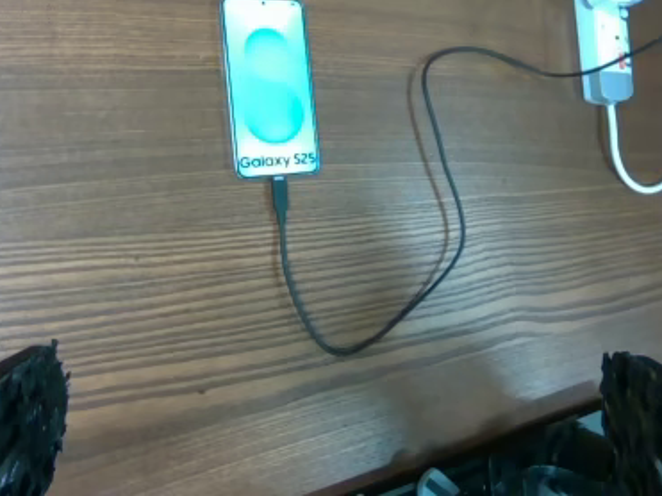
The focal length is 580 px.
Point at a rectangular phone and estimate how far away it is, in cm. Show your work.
Position in the image: (263, 22)
Opposite edges: (226, 88), (312, 80)
Size in pixels = sqrt((312 - 226)**2 + (88 - 80)**2) = 86 px
Actual size ~ 7.2 cm
Depth = focal length * actual size / size in pixels = 580 * 7.2 / 86 = 48.6 cm
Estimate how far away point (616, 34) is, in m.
0.64
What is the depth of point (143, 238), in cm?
41.9
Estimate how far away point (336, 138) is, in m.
0.50
